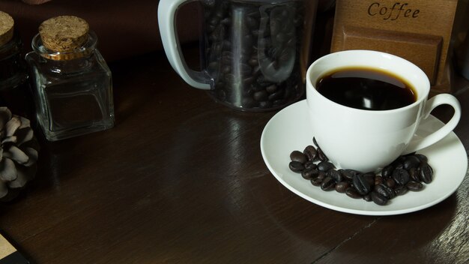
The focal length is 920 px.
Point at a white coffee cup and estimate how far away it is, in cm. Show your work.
Location: (372, 125)
Opposite edges: (309, 112), (459, 118)
Size in pixels = sqrt((459 - 309)**2 + (118 - 112)**2) = 150 px
Real size ~ 10.5 cm
Distance = focal length * real size / size in pixels = 920 * 10.5 / 150 = 64.4 cm
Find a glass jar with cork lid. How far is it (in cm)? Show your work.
Location: (70, 80)
Opposite edges: (58, 17), (80, 134)
Size in pixels = sqrt((80 - 58)**2 + (134 - 17)**2) = 119 px
Real size ~ 9.0 cm
Distance = focal length * real size / size in pixels = 920 * 9.0 / 119 = 69.6 cm
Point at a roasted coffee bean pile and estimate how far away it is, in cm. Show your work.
Location: (361, 181)
Opposite edges: (291, 169), (430, 181)
Size in pixels = sqrt((430 - 291)**2 + (181 - 169)**2) = 140 px
Real size ~ 9.9 cm
Distance = focal length * real size / size in pixels = 920 * 9.9 / 140 = 65.1 cm
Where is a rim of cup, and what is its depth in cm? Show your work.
Location: (377, 64)
Opposite edges: (309, 67), (428, 79)
Size in pixels = sqrt((428 - 309)**2 + (79 - 67)**2) = 120 px
Real size ~ 8.9 cm
Distance = focal length * real size / size in pixels = 920 * 8.9 / 120 = 68.2 cm
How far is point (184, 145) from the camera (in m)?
0.70
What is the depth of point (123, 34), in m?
0.76
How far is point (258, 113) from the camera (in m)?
0.74
